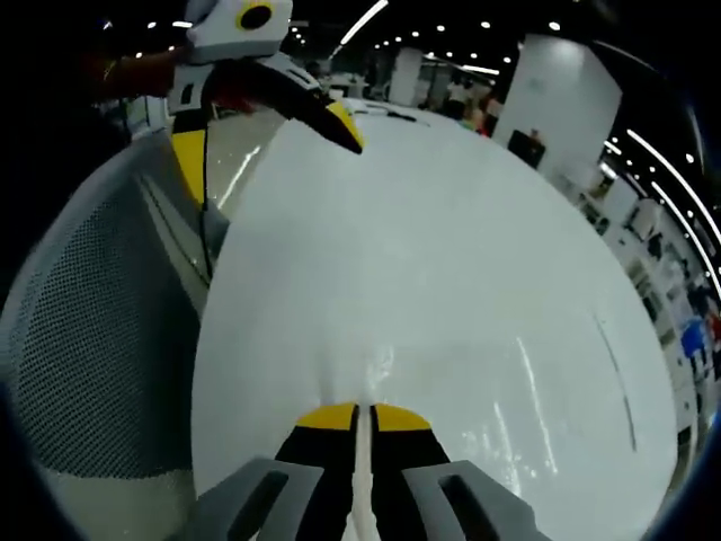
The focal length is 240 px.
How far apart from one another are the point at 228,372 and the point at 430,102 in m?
5.515

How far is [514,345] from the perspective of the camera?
218 mm

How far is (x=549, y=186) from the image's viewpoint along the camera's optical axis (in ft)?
2.526

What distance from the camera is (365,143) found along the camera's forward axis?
20.68 inches

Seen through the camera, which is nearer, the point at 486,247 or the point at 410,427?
the point at 410,427

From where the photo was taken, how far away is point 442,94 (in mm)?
3509

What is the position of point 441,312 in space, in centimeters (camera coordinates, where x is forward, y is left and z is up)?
(23.2, -8.0, -2.6)

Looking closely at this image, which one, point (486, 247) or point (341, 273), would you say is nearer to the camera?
point (341, 273)

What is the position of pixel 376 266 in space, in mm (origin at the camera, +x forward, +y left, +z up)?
(258, -16, 22)

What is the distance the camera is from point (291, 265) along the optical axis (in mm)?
240

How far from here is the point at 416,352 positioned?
20.1 centimetres

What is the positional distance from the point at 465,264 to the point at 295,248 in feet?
0.688

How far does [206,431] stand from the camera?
128mm

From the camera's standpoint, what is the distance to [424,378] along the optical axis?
0.612 ft

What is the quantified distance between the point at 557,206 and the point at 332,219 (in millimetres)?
803

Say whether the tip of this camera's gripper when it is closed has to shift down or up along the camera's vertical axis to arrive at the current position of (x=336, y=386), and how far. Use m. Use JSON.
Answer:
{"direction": "down", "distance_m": 0.021}

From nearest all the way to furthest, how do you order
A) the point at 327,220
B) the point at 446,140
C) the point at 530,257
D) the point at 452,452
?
1. the point at 452,452
2. the point at 327,220
3. the point at 530,257
4. the point at 446,140

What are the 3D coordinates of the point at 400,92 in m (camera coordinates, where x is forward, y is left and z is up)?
(3.651, -0.792, 3.992)

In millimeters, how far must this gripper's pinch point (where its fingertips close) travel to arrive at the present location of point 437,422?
81

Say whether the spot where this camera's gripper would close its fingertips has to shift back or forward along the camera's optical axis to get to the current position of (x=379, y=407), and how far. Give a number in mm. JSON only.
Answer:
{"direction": "back", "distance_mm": 26}

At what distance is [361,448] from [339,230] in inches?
9.27

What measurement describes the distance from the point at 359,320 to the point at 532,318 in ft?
0.731

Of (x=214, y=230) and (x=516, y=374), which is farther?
(x=214, y=230)

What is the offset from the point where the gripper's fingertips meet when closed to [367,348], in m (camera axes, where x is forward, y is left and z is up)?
(0.069, 0.006, 0.003)

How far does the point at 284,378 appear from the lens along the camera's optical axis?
0.170 m

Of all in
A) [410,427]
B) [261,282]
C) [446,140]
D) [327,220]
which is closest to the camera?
[410,427]

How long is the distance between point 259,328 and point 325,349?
0.061 meters
